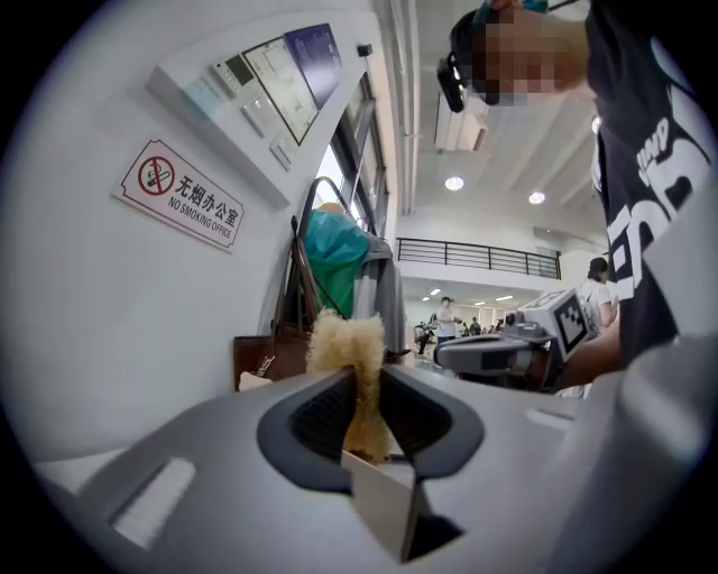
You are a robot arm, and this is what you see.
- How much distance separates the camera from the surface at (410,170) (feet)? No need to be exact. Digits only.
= 12
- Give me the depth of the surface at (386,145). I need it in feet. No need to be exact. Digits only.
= 9
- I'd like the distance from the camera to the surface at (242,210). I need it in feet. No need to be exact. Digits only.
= 1
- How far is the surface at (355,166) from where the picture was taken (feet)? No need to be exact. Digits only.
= 5
